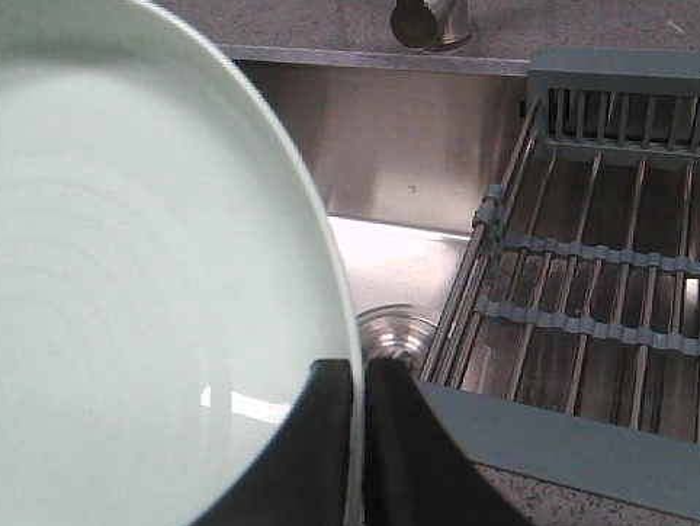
Tell me which of pixel (26, 339) and pixel (250, 29) is more distant from the lens. Answer: pixel (250, 29)
Tell me which of the drain at (394, 336) and pixel (5, 314) is more distant from the lens. Answer: the drain at (394, 336)
Tell me which of pixel (423, 179) and pixel (523, 162) is more distant from the lens. Answer: pixel (423, 179)
Tell me which of pixel (350, 114) and pixel (558, 115) is more distant from the lens. Answer: pixel (350, 114)
What is the Euclidean distance between pixel (250, 29) and the drain at (394, 336)? Answer: approx. 34.2 cm
